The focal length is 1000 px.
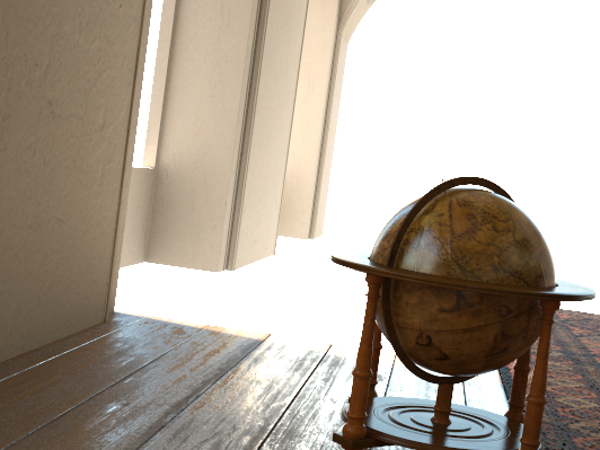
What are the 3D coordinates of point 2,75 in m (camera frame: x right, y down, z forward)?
(-1.60, -0.81, 5.53)

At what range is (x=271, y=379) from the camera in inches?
254

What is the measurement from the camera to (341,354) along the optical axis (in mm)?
7683

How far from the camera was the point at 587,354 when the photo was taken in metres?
9.10

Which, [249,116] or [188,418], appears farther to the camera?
[249,116]

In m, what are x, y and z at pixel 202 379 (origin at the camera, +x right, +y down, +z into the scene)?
(-0.60, 0.95, 6.21)

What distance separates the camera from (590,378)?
25.7 ft

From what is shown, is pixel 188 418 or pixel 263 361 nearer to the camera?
pixel 188 418

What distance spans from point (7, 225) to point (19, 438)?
165 cm

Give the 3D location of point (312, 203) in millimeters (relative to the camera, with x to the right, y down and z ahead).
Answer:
(268, -431, 20166)

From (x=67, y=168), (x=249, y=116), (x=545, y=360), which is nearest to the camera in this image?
(x=545, y=360)

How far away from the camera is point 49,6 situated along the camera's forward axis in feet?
19.7

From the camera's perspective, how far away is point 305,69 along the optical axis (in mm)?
19809

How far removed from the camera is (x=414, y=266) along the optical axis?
4.44 meters

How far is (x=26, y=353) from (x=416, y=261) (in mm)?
2985

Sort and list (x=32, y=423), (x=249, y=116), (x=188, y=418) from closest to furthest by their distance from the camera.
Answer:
(x=32, y=423) → (x=188, y=418) → (x=249, y=116)

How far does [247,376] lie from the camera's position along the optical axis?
6.47 metres

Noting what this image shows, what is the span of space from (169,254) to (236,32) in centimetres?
278

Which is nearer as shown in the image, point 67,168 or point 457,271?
point 457,271

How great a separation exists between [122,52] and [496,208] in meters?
3.77

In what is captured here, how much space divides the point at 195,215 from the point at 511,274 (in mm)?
8081

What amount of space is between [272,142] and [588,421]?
8481 mm

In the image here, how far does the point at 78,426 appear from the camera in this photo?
486cm
